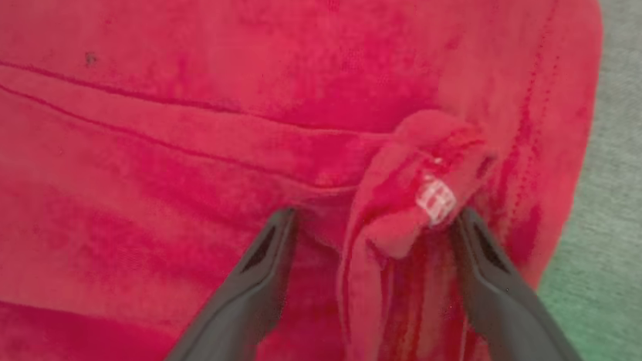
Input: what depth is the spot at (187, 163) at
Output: 0.117 m.
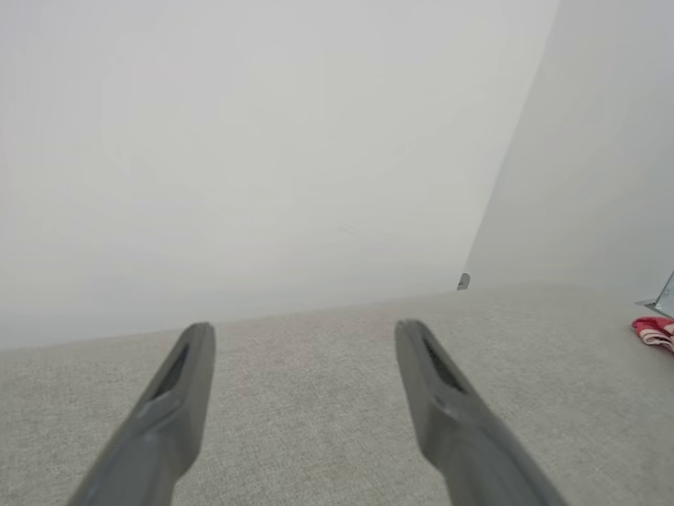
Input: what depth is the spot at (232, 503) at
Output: 0.215 m.
